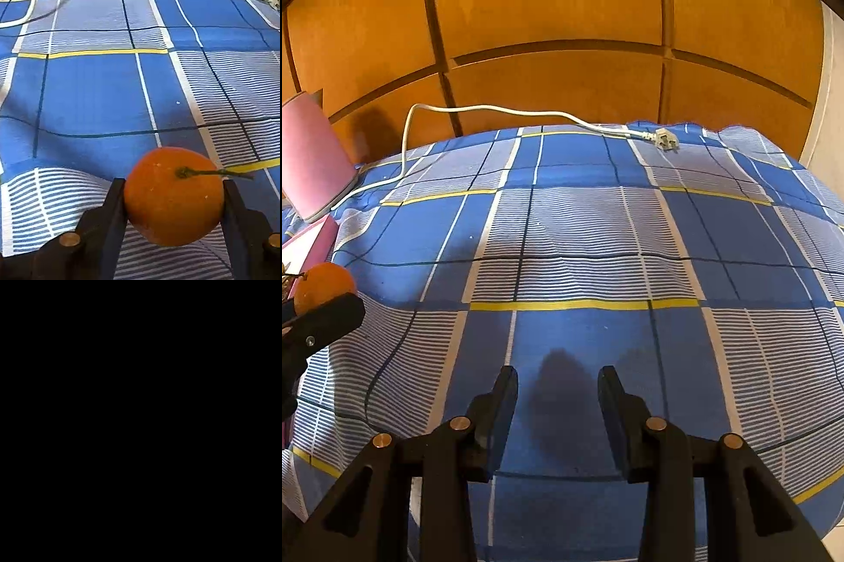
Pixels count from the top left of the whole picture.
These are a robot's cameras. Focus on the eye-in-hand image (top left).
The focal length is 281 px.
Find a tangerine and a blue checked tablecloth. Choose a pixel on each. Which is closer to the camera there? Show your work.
Tangerine: pixel (175, 196), depth ~ 9.5 cm
Blue checked tablecloth: pixel (93, 85), depth ~ 25.0 cm
Compare the depths: 9.5 < 25.0
Closer: tangerine
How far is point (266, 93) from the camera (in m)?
0.280
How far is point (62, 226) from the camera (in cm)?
13.7
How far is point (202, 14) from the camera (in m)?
0.370
